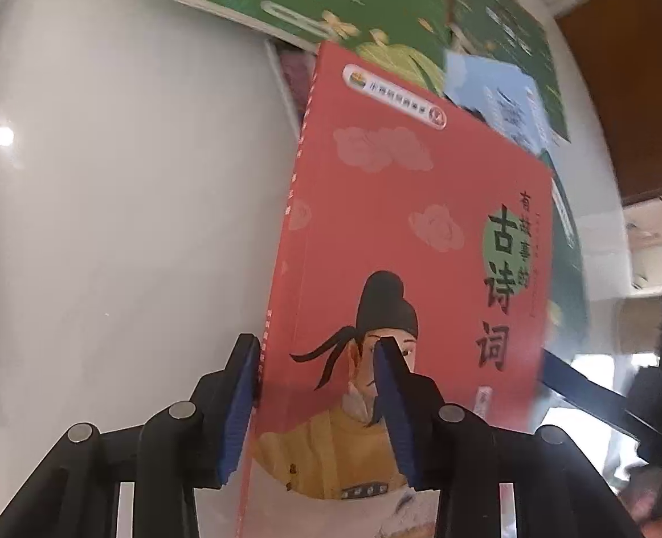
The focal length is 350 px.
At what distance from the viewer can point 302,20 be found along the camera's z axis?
0.136m

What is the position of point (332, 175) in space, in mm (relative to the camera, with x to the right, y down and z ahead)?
(1, -35, 127)

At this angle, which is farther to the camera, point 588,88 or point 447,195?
point 588,88

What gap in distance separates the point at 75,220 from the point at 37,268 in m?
0.023

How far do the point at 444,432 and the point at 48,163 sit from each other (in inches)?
6.13

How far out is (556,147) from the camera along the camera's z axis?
0.878ft

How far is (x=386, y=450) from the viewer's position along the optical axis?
128 mm

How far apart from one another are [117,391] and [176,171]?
0.280 feet

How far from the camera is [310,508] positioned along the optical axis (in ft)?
0.372

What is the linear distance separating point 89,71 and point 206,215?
8.7 centimetres

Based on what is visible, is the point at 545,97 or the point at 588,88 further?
the point at 588,88

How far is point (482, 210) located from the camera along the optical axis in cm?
16.2

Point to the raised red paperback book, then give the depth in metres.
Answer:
[408,275], 0.140 metres

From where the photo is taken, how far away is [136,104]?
0.116 metres

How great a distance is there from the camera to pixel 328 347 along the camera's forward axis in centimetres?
12.3

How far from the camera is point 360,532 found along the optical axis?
0.397 ft

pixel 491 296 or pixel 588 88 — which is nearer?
pixel 491 296

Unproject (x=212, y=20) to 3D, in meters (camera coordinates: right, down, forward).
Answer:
(-0.057, -0.123, 0.135)
